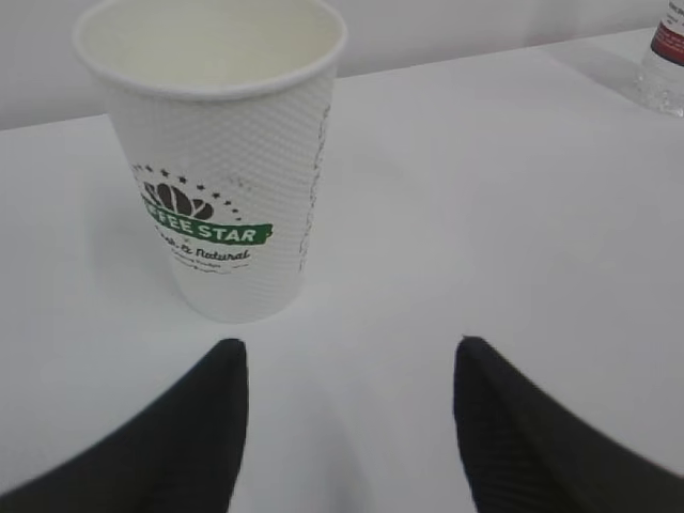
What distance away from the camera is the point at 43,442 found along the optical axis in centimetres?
18.4

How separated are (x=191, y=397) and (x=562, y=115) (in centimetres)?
36.4

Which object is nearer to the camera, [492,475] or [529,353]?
[492,475]

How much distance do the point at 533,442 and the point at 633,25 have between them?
59.9 cm

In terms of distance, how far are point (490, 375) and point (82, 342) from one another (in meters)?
0.179

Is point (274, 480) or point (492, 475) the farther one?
point (274, 480)

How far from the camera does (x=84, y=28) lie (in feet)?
0.529

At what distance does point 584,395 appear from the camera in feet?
0.687

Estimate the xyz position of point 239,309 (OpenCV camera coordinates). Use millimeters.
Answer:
(-43, 30, 221)

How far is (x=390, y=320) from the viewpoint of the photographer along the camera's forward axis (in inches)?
9.18

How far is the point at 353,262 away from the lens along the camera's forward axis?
0.259 meters

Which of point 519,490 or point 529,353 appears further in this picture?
point 529,353

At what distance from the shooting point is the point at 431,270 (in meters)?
0.258

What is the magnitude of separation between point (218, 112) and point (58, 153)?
0.712 feet

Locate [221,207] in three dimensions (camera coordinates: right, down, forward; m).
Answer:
(-0.040, -0.010, 0.173)

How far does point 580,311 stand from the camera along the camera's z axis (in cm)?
24.3

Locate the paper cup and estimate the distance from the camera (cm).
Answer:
(226, 160), 15.7 cm

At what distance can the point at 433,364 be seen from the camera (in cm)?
21.7
